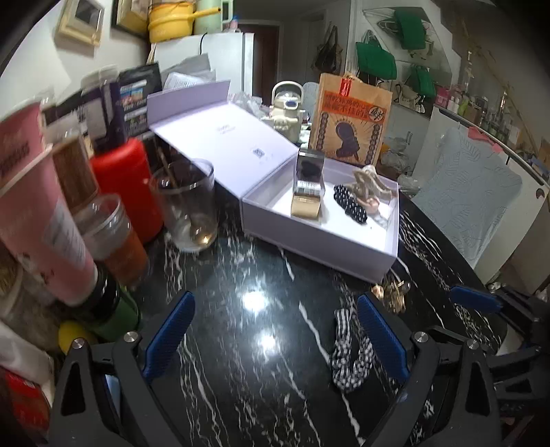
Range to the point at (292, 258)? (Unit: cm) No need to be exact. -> About 29 centimeters
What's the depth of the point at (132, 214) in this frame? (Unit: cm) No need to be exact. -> About 25 centimeters
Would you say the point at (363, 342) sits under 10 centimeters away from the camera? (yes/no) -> No
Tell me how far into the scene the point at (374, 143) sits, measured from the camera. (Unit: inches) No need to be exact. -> About 15 inches
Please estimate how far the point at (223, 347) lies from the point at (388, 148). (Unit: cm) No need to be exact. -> About 225 centimeters
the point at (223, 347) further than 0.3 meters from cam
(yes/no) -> No
